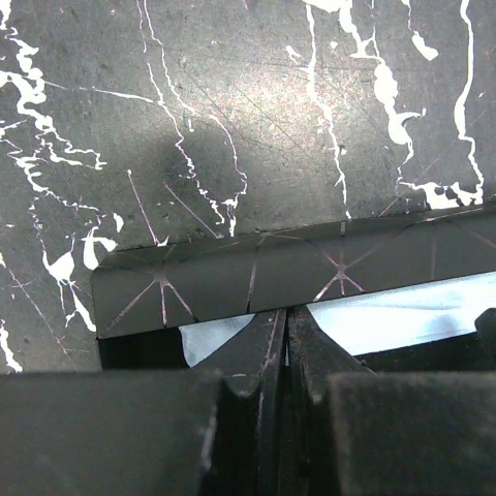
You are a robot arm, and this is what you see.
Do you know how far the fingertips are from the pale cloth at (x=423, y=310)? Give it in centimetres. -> 5.2
